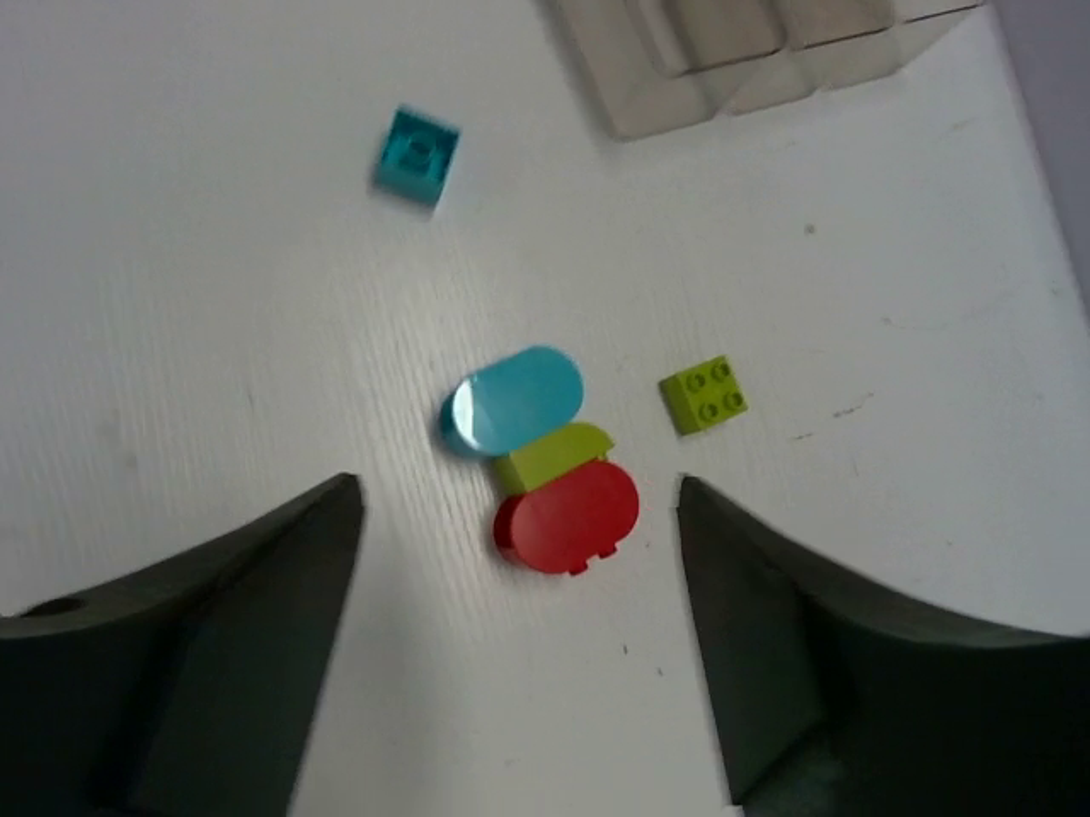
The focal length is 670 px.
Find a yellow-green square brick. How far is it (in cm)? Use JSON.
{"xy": [702, 395], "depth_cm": 33.9}
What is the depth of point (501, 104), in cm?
35.0
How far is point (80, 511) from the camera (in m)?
0.264
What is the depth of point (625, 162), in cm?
36.8
